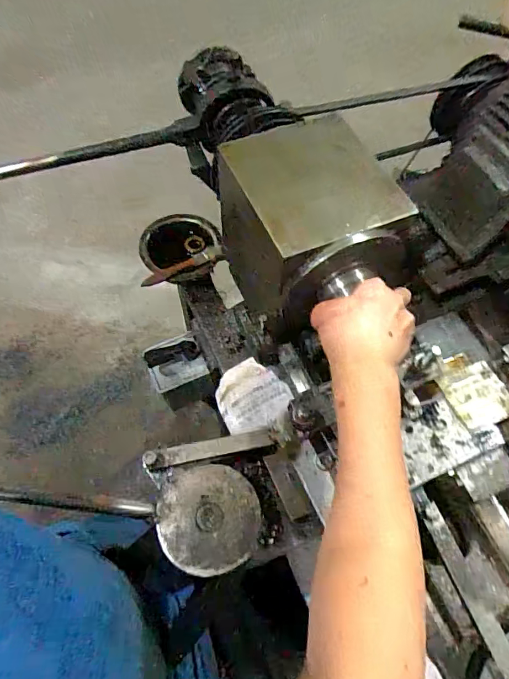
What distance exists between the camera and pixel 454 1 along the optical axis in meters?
0.92

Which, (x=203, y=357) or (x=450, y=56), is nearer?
(x=203, y=357)

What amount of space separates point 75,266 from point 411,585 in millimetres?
1683

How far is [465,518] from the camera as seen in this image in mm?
491

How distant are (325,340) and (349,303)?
3.9 cm

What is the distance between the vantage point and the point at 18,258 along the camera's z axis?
1679 millimetres

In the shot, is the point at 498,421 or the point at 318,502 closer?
the point at 318,502

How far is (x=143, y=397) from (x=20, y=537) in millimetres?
1064

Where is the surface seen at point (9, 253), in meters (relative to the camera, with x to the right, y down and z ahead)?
(-0.924, -0.324, 1.671)

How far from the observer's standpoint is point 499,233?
0.60 metres

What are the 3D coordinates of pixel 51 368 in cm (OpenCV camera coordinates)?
(-67.3, 9.6, 146.8)

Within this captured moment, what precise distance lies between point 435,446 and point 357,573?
0.22 metres

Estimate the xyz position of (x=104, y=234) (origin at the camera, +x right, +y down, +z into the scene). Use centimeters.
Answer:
(-56.8, -39.7, 167.1)

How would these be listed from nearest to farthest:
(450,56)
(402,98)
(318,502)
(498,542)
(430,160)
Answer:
(318,502)
(498,542)
(402,98)
(430,160)
(450,56)

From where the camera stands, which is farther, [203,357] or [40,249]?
[40,249]

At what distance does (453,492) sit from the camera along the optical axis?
499 mm

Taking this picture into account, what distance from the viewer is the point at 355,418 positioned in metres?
0.33

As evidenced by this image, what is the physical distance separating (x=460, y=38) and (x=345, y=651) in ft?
3.94

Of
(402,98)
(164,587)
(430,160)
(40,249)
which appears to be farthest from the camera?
(40,249)

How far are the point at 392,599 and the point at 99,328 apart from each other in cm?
143.3

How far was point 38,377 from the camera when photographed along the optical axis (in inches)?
57.29

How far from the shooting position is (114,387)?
1.46 metres

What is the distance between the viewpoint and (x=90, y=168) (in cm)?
151.1
